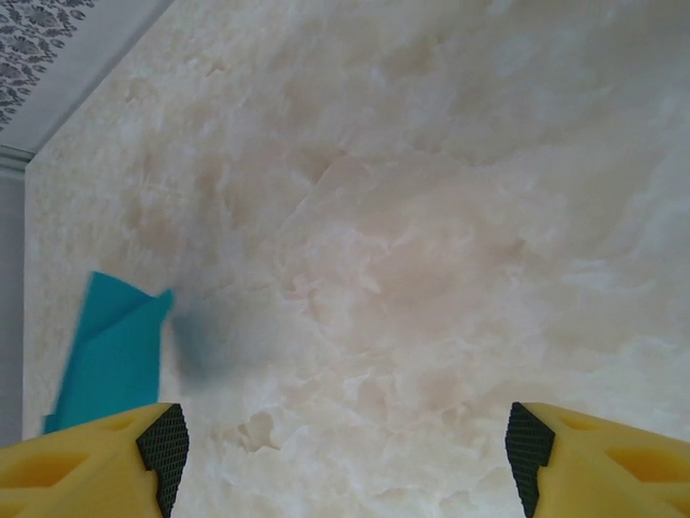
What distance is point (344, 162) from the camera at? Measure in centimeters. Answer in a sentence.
In this image, the depth of point (344, 162) is roughly 27.9 cm.
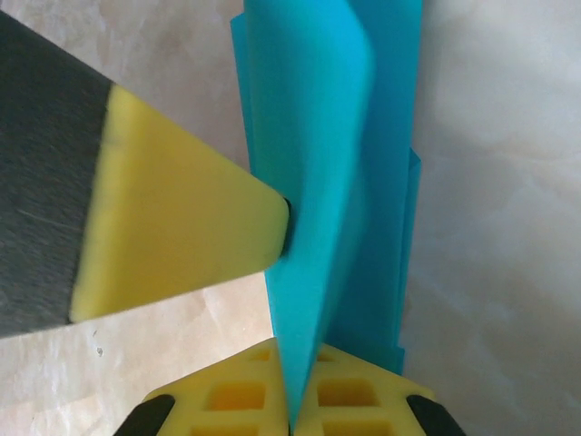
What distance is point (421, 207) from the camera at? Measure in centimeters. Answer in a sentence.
In this image, the depth of point (421, 207) is roughly 8.4 cm.
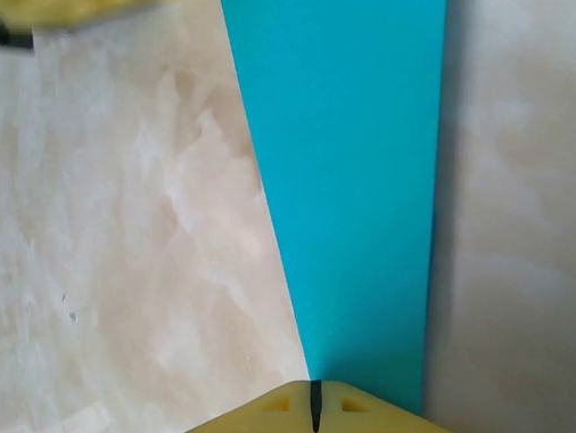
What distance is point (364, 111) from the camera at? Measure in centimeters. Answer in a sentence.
In this image, the depth of point (364, 111) is roughly 8.4 cm.
